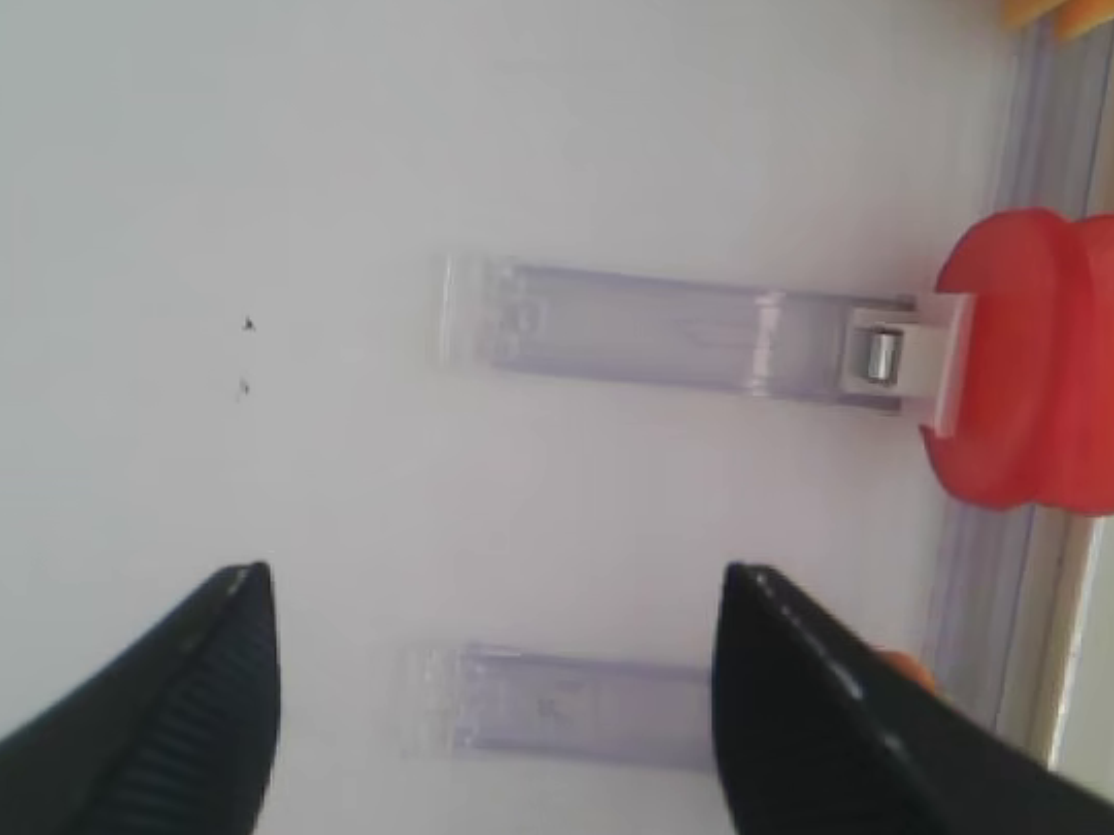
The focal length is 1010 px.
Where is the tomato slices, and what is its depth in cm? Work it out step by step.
Location: (1049, 363)
Edge pixels: (1035, 209), (1035, 504)
Span in pixels = 504 - 209 = 295 px
Actual span ≈ 7.3 cm
Distance from the camera = focal length × actual span / span in pixels = 1010 × 7.3 / 295 = 25.0 cm
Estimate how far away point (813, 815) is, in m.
0.090
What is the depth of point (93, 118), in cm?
31.4
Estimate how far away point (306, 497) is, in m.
0.328
